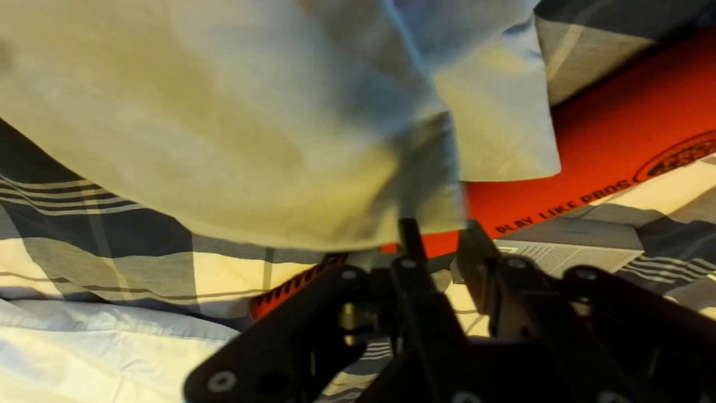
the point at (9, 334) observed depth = 459 millimetres.
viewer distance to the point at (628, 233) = 428 millimetres.
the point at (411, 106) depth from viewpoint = 201 millimetres.
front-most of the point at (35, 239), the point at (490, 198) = The point at (490, 198).
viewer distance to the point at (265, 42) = 180 millimetres.
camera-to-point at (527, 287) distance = 112 millimetres.
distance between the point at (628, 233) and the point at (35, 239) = 591 millimetres.
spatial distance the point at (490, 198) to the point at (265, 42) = 197 millimetres.
